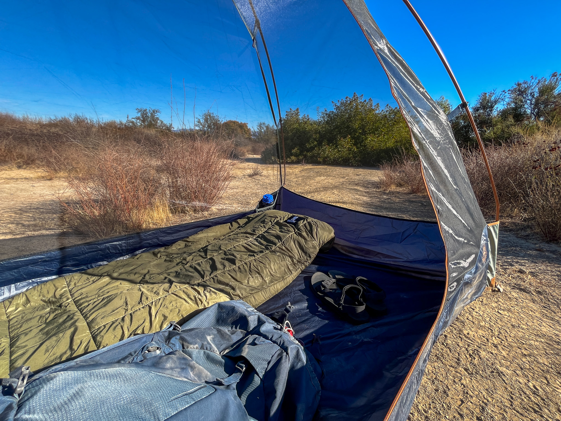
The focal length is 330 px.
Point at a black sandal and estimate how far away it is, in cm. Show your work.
Location: (340, 297)
Endpoints: (312, 276), (368, 318)
Apparent span = √((368 - 312)² + (318 - 276)²) = 70 px
Real span ≈ 23.0 cm
Depth = focal length · real span / apparent span = 330 · 23.0 / 70 = 108.4 cm
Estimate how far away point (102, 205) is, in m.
1.414
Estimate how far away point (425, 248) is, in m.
1.304
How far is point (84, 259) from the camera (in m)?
1.236
